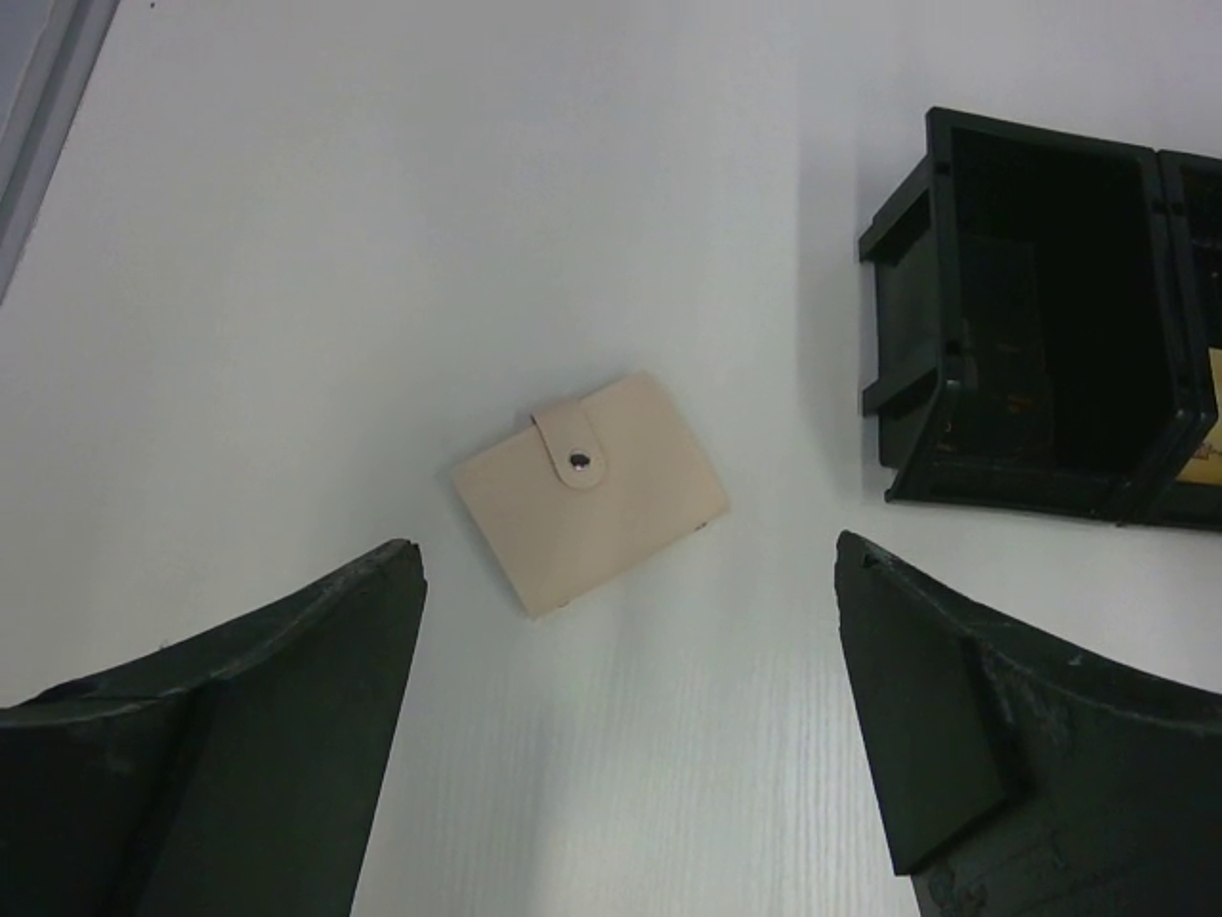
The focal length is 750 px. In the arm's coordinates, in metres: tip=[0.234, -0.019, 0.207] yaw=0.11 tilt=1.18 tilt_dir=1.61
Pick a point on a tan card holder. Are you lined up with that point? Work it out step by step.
Tan card holder: at (583, 495)
Spot straight below the gripper: (557, 633)
Gap right in the image ≈ 0.009 m
Gap up in the image ≈ 0.059 m
Image right, in the arm's axes = (cos(yaw), sin(yaw)) = (cos(0.11), sin(0.11)) = (0.994, 0.110)
Image up, in the arm's axes = (-sin(yaw), cos(yaw)) = (-0.110, 0.994)
Move = gap right × image right + gap up × image up = 0.009 × (0.994, 0.110) + 0.059 × (-0.110, 0.994) = (0.002, 0.060) m
New position = tip + move = (0.234, -0.019) + (0.002, 0.060) = (0.236, 0.041) m
Distance to move = √(0.002² + 0.060²) = 0.060 m
Lined up (within 0.02 m)? 0.060 ≥ 0.02, so no
